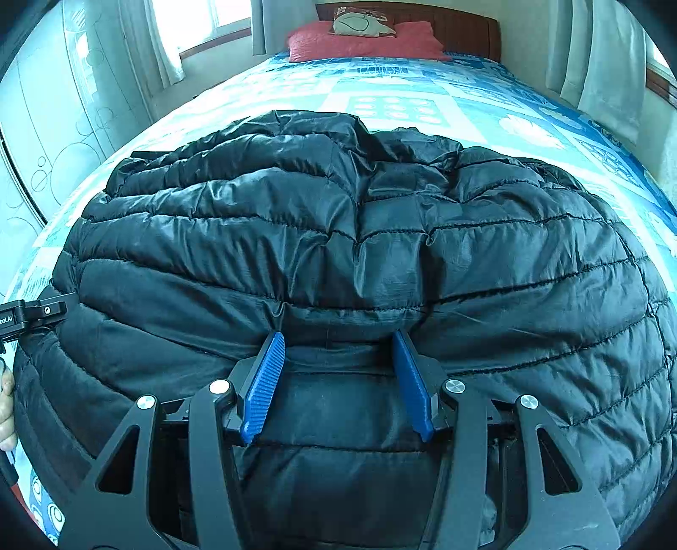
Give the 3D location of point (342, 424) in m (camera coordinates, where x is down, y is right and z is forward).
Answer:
(0.065, 0.002, 0.099)

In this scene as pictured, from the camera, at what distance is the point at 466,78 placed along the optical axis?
0.574m

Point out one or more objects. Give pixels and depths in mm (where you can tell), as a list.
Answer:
- dark wooden headboard [465, 25]
- patterned wardrobe door [50, 140]
- jacket [360, 236]: 128 mm

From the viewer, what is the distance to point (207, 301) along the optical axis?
0.378 ft

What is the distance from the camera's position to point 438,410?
6.6cm

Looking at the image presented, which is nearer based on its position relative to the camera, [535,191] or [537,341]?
[537,341]

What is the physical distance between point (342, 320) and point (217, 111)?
590mm

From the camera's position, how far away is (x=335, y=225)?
0.410ft

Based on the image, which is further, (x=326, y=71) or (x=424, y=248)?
(x=326, y=71)

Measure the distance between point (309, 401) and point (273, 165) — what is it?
12.7 centimetres

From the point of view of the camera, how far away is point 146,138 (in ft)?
1.487

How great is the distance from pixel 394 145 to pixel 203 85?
2.164 meters

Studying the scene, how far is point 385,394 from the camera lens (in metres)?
0.106

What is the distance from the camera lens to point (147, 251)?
0.118 meters

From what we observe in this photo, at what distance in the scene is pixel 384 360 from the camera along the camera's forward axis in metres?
0.114

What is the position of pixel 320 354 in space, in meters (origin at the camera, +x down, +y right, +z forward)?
(0.037, -0.009, 0.117)

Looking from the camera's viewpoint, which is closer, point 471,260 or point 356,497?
point 356,497

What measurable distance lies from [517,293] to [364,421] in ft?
0.311
